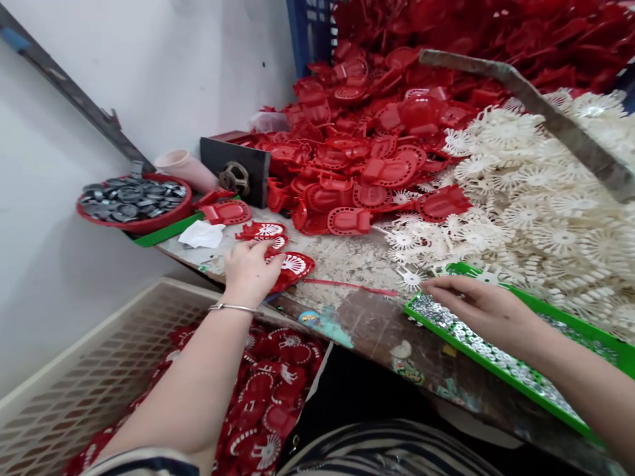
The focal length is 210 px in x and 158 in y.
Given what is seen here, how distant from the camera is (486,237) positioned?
1.052ft

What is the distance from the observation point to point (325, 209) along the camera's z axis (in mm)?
474

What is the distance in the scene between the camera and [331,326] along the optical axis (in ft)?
1.028

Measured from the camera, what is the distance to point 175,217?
1.548 feet

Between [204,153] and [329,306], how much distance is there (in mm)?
615

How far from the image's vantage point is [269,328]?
36.98 inches

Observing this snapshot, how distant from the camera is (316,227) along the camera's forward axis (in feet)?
1.558

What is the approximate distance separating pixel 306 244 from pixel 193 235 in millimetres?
236

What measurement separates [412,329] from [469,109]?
57.2cm

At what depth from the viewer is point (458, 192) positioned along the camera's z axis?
0.379 m

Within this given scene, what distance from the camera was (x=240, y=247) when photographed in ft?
1.150

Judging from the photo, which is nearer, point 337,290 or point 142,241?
point 337,290

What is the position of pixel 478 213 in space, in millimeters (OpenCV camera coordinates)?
(310, -64, 371)

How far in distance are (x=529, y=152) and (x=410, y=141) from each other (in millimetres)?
209

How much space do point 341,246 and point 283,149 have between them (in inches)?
13.26

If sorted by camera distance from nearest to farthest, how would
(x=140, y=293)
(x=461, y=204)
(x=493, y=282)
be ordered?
(x=493, y=282), (x=461, y=204), (x=140, y=293)

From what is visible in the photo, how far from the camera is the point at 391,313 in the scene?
318 mm

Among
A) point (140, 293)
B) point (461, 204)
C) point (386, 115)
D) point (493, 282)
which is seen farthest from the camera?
point (140, 293)

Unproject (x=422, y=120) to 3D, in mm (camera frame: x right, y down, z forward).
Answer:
(223, -331, 423)

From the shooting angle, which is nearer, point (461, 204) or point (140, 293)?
point (461, 204)

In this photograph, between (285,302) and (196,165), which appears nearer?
(285,302)

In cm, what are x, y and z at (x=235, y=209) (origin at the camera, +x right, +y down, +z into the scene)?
(-19.6, -9.3, 54.0)

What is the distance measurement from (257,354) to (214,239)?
598 millimetres
